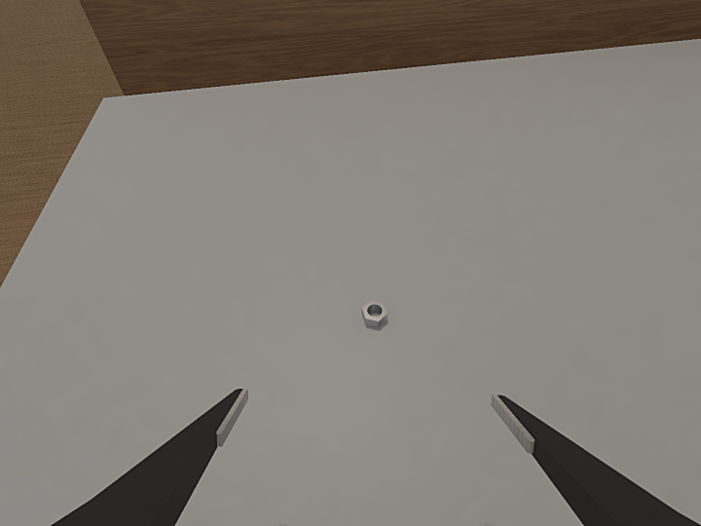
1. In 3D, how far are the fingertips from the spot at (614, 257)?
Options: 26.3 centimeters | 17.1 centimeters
26.3 centimeters
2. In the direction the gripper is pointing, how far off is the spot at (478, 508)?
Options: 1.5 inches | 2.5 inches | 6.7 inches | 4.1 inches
1.5 inches
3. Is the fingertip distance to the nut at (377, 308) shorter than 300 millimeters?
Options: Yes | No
Yes
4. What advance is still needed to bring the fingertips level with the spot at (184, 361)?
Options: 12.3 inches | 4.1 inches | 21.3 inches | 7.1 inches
4.1 inches
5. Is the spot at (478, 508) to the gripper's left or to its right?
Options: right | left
right
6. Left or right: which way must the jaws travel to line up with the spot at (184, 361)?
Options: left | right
left
